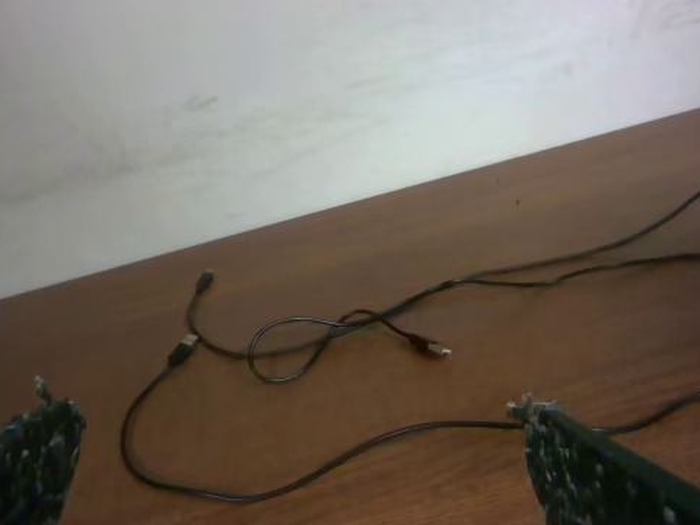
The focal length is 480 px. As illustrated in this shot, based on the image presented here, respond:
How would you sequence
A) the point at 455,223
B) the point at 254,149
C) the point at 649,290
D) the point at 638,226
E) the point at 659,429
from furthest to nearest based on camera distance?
the point at 254,149
the point at 455,223
the point at 638,226
the point at 649,290
the point at 659,429

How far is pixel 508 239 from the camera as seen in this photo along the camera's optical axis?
47.4 cm

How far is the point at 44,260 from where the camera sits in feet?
1.91

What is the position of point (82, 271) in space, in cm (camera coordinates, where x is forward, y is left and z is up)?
(59.9, 35.5, -1.2)

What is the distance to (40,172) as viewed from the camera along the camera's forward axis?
53.3cm

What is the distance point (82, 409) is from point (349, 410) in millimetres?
226

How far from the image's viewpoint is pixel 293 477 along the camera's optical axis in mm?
285

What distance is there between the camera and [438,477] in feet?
0.89

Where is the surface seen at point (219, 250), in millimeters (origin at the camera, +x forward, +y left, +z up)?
(580, 163, 16)

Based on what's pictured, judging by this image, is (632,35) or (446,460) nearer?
(446,460)

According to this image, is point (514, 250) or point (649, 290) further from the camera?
point (514, 250)

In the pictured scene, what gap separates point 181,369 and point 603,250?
1.248 feet

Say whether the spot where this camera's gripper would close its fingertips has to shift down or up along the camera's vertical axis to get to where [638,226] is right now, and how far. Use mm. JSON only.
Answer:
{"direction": "up", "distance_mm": 67}

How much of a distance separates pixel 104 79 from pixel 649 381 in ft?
1.88

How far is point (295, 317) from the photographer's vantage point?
1.408 feet

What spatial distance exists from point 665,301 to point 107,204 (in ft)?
1.90

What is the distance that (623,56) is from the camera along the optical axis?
61.9cm

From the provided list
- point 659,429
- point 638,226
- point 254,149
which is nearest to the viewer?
point 659,429

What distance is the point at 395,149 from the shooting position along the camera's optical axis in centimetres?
61.4

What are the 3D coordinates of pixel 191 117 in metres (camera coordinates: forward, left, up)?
(0.544, 0.187, 0.171)

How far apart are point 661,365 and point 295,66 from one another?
0.45 metres

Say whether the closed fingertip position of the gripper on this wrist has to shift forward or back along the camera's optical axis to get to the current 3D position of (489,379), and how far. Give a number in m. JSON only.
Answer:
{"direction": "forward", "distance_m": 0.231}

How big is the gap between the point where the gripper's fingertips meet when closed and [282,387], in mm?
270

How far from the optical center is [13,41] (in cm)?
47.1

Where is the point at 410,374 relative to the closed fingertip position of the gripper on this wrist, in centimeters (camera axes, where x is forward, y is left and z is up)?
(24.9, -5.1, -4.6)

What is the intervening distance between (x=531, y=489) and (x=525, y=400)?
0.190 ft
